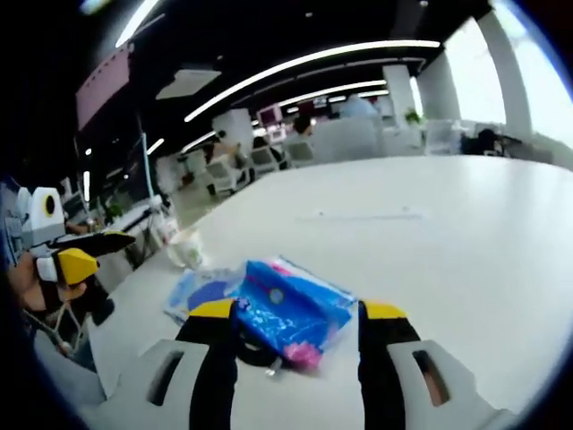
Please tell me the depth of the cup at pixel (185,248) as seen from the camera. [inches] 13.0in
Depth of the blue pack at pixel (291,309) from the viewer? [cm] 18.3cm
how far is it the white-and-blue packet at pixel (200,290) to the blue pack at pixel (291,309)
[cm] 19.0cm
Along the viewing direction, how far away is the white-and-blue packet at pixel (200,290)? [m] 0.282m
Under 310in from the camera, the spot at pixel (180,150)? Yes
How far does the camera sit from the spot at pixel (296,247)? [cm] 35.7cm
